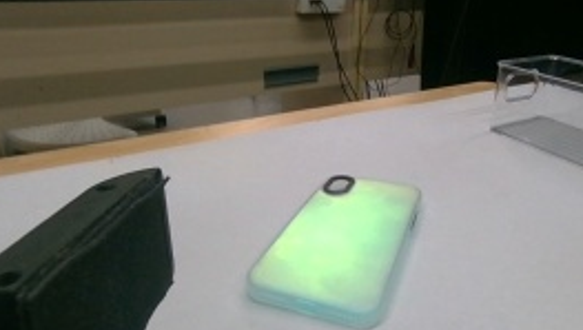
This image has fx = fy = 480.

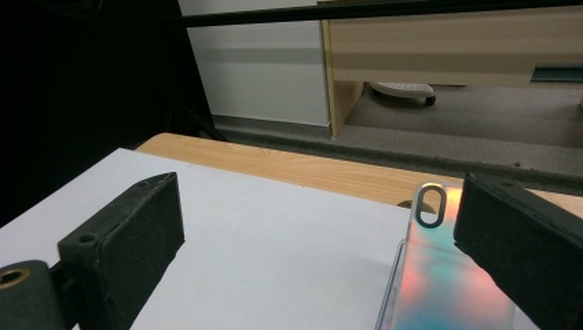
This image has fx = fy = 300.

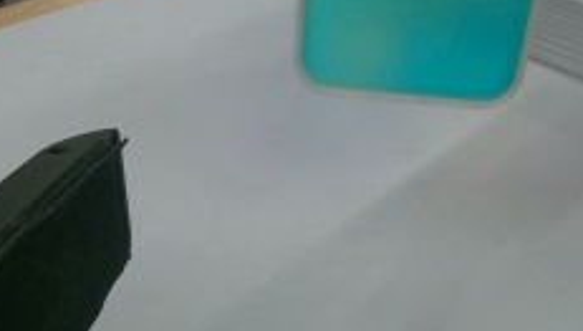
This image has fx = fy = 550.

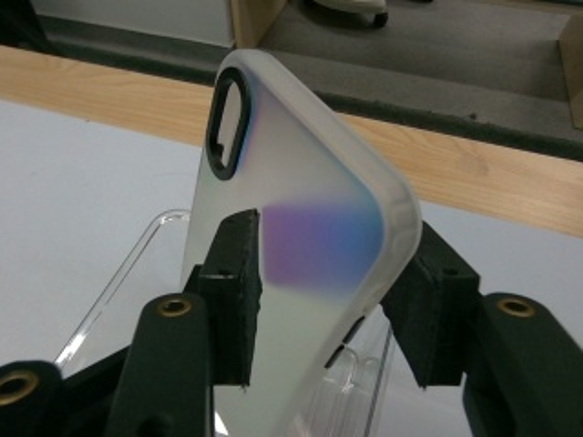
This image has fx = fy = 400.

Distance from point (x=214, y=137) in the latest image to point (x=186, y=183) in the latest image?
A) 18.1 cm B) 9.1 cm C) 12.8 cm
C) 12.8 cm
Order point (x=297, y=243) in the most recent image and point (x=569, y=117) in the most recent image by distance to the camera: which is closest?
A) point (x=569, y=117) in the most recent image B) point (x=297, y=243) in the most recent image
B) point (x=297, y=243) in the most recent image
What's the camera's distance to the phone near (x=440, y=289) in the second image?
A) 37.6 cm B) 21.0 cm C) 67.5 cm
B) 21.0 cm
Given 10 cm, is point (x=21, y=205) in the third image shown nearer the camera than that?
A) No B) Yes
B) Yes
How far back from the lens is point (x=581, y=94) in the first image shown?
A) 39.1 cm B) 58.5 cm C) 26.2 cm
A) 39.1 cm
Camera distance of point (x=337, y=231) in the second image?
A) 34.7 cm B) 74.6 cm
A) 34.7 cm
